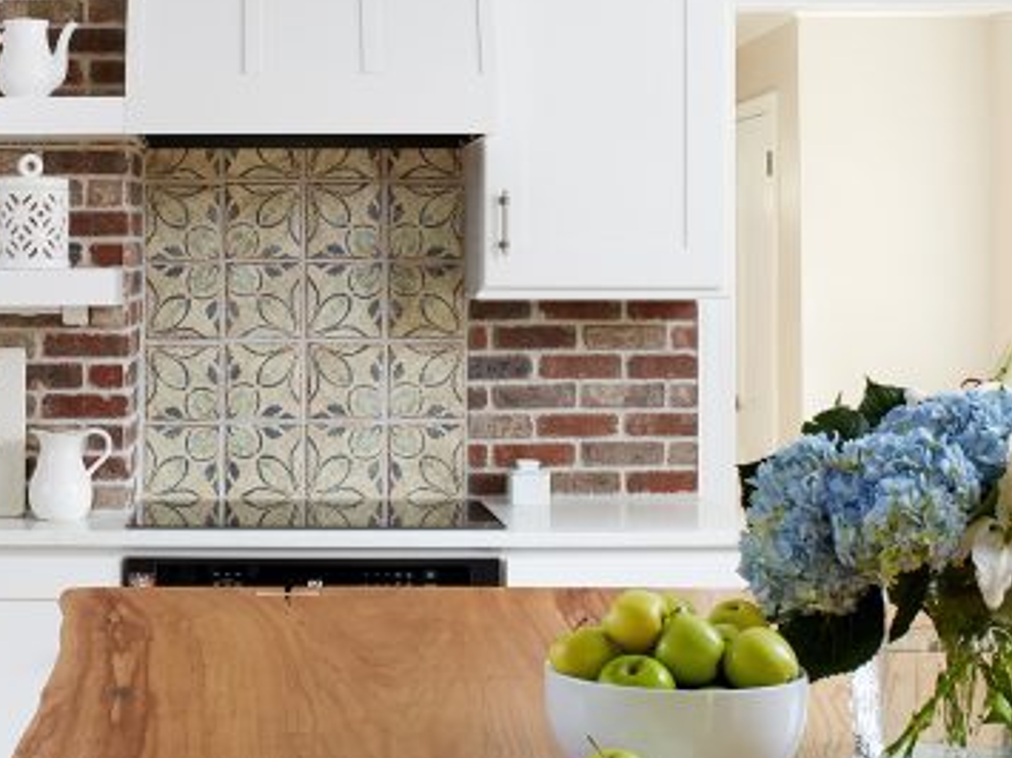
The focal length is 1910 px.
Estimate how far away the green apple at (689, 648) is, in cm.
174.1
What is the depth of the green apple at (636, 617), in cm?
179.1
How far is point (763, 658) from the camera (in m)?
1.725
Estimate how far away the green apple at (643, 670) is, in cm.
173.6
